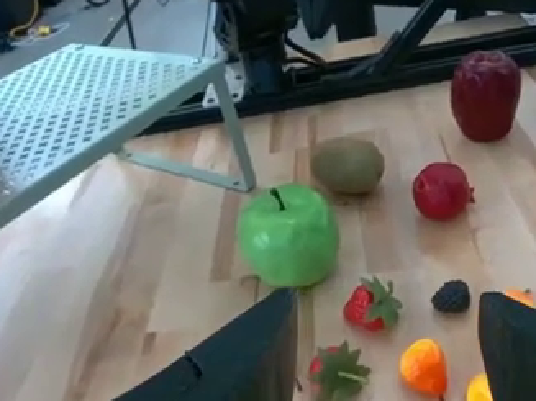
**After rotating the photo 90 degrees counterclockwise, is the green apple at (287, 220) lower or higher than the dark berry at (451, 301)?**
lower

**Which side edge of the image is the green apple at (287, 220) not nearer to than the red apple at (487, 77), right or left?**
right

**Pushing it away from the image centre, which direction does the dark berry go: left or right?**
right

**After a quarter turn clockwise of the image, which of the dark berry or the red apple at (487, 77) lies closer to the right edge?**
the red apple

